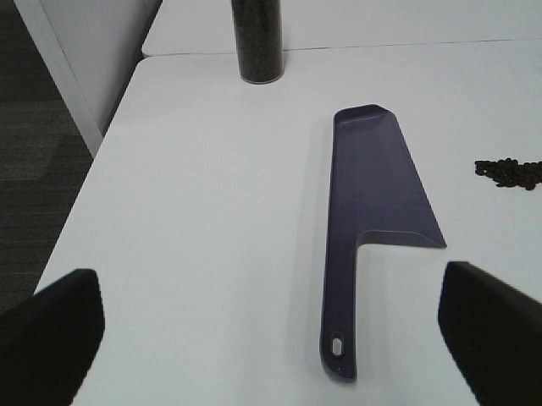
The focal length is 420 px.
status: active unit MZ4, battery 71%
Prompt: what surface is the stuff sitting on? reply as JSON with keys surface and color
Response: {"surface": "table", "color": "white"}

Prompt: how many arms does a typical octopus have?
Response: eight arms

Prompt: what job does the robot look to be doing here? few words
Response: probably cleaning up a small pile

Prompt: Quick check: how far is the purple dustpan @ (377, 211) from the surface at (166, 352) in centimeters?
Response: Approximately 24.5 centimetres

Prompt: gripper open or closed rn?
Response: open

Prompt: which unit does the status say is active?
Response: The active unit is MZ4.

